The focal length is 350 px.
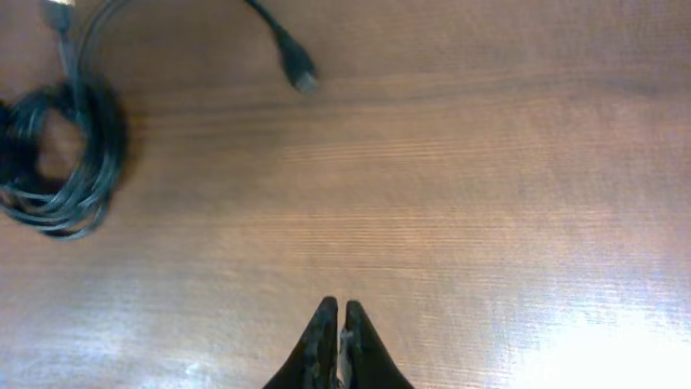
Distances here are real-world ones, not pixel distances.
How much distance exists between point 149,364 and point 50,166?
196 millimetres

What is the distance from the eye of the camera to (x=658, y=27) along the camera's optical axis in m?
0.205

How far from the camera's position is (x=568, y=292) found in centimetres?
20.8

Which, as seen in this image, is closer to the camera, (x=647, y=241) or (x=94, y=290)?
(x=647, y=241)

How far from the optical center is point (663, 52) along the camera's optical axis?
0.203m

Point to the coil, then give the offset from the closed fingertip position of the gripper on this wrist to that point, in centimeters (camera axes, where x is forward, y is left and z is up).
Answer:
[59,152], offset (21.4, 25.1, 7.0)

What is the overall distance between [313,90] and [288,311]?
16.0 centimetres

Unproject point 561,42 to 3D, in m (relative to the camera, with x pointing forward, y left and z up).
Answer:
(0.217, -0.137, 0.094)

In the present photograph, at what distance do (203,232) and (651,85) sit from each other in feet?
1.019

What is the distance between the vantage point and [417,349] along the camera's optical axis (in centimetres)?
22.8

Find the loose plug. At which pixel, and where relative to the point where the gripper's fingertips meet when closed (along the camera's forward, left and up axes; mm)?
(303, 74), offset (150, 27, 118)

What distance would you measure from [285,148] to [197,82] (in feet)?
0.312

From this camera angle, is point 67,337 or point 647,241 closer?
point 647,241

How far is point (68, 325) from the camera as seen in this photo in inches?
11.67

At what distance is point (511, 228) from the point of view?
21.8 cm

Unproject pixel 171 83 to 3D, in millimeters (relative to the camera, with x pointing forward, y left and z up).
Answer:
(284, 140, 89)

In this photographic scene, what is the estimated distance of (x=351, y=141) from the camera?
0.245 m

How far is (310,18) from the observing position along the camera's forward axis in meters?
0.258

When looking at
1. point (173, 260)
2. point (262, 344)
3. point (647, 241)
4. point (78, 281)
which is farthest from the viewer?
point (78, 281)
